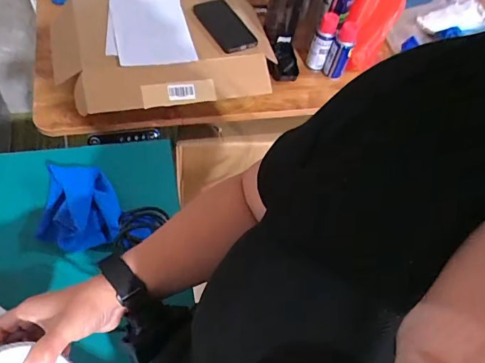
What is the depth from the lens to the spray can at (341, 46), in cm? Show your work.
Edge pixels: (352, 22), (329, 78)
True size parallel to the image plane ≈ 13.0 cm
Size in pixels = √((352 − 329)² + (78 − 22)²) = 61 px
Focal length ≈ 410 px
Distance from the camera = focal length × true size / size in pixels = 410 × 13.0 / 61 = 87.4 cm
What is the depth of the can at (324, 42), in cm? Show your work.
Edge pixels: (333, 12), (311, 70)
True size parallel to the image plane ≈ 13.4 cm
Size in pixels = √((333 − 311)² + (70 − 12)²) = 62 px
Distance from the camera = focal length × true size / size in pixels = 410 × 13.4 / 62 = 88.6 cm
